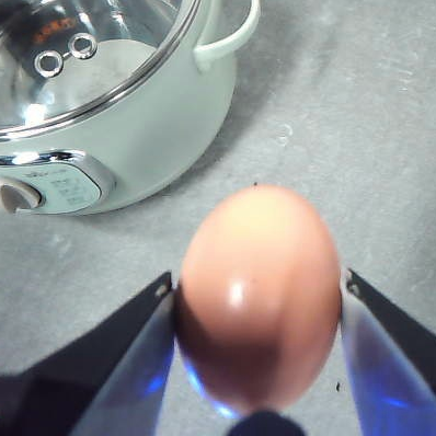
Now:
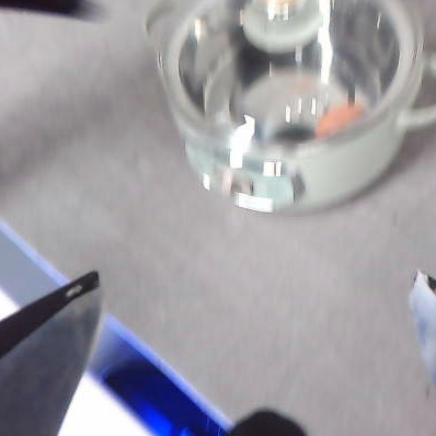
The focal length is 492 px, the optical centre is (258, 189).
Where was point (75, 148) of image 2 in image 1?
out of view
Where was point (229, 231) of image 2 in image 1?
[54, 257]
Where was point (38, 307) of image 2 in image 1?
on the gripper
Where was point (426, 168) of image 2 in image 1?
[277, 114]
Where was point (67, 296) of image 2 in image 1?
on the gripper
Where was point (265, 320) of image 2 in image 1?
hidden
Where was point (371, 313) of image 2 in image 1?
hidden
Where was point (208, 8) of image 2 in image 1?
out of view
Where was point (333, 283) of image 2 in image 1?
hidden
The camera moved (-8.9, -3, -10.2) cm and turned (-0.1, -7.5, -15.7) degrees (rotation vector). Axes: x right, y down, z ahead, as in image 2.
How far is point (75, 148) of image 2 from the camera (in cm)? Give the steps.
Same point in image 1: out of view, so can't triangulate
Depth ≈ 58.5 cm
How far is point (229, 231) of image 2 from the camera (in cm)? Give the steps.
Same point in image 1: (54, 257)
Lens distortion: small
Without the rotation = (54, 257) rotated by (0.1, 7.5, 15.7) degrees = (115, 206)
Parallax in x = 115 - 229 = -114 px
Pixels from centre = 115 - 258 = -143 px
Depth = (focal length · move right - pixels from centre · move ahead) / parallax = (492 · (-8.9) - (-143) · (-10.2)) / (-114) = (-4378.8 - 1458.6) / (-114) = -5837.4 / (-114) = 51.2 cm
